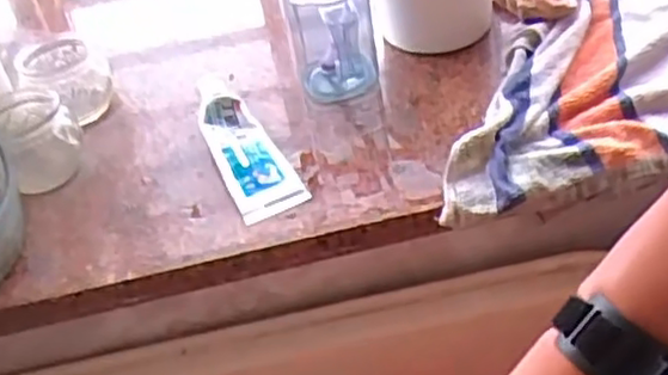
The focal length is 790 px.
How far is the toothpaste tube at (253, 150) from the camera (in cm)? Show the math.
Edge pixels: (207, 75), (280, 213)
True size ≈ 13.3 cm
Apparent size = √((280 - 207)² + (213 - 75)²) = 156 px
Distance = focal length × true size / apparent size = 790 × 13.3 / 156 = 67.4 cm
